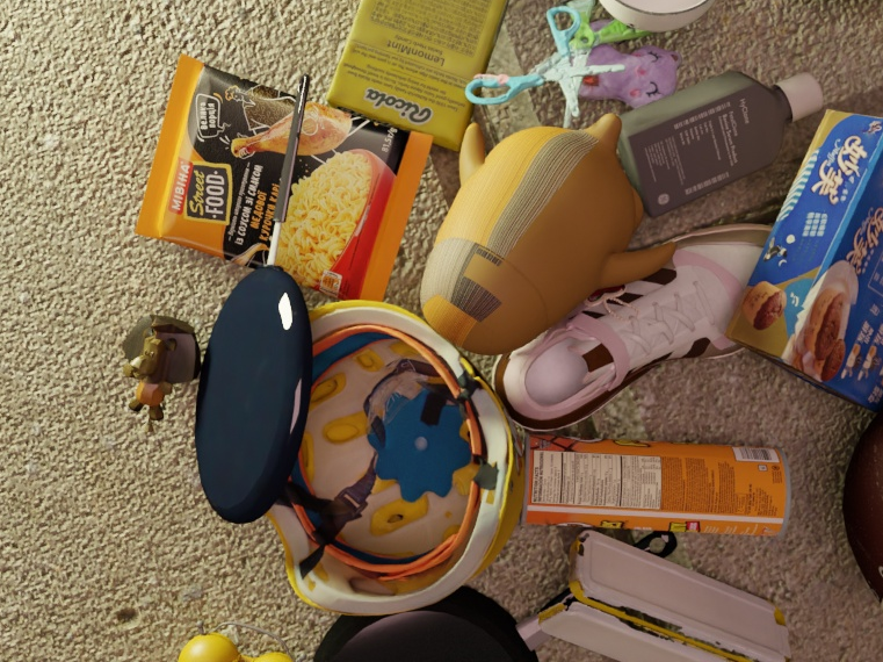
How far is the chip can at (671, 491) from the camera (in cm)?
88.8
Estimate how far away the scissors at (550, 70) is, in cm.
87.5
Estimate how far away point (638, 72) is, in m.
0.905
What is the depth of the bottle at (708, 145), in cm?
90.3
